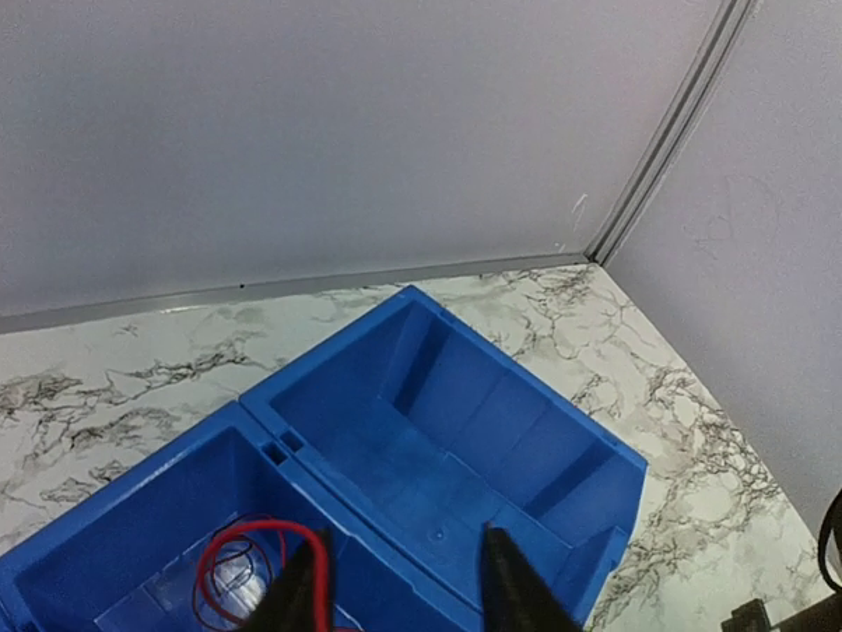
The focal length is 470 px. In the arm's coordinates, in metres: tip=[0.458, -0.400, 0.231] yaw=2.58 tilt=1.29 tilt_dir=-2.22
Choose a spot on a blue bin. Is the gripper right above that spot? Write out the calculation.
Blue bin: at (424, 428)
Spot straight below the gripper: below the image
Offset right in the image ≈ 0.077 m
Offset up in the image ≈ 0.176 m
Image right, in the arm's axes = (cos(yaw), sin(yaw)) = (cos(2.58), sin(2.58)) = (-0.846, 0.533)
Image up, in the arm's axes = (-sin(yaw), cos(yaw)) = (-0.533, -0.846)
Move = offset right × image right + offset up × image up = 0.077 × (-0.846, 0.533) + 0.176 × (-0.533, -0.846) = (-0.159, -0.108) m
New position = tip + move = (0.458, -0.400) + (-0.159, -0.108) = (0.299, -0.508) m
Distance to move = √((-0.159)² + (-0.108)²) = 0.192 m
Lined up (within 0.02 m)? 0.192 ≥ 0.02, so no
